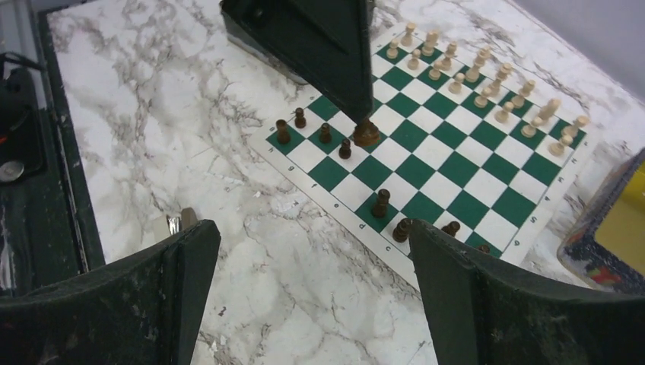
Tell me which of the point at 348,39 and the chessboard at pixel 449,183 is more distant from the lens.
chessboard at pixel 449,183
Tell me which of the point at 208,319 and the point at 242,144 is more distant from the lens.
point at 242,144
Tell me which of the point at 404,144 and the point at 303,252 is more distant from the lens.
point at 404,144
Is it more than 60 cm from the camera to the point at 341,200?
Nope
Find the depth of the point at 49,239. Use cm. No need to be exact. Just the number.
36
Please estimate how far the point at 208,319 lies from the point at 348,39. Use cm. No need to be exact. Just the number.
29
